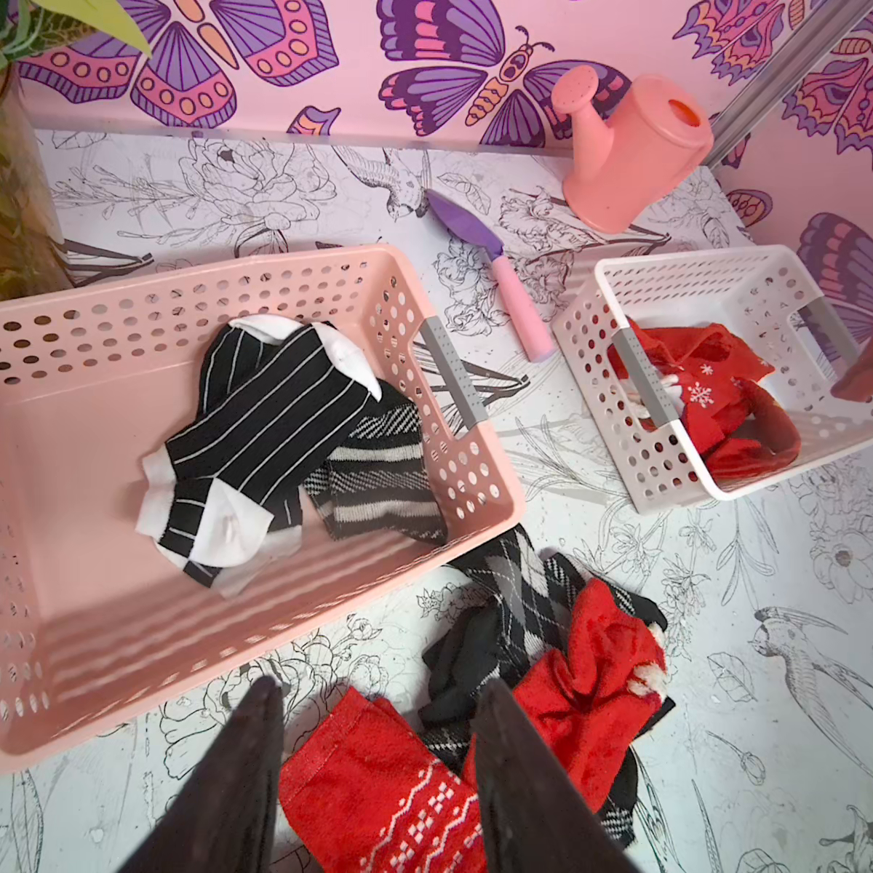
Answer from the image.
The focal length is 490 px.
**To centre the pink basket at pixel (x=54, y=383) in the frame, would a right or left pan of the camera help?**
left

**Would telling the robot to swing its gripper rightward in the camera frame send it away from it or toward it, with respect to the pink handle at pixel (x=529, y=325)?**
toward it

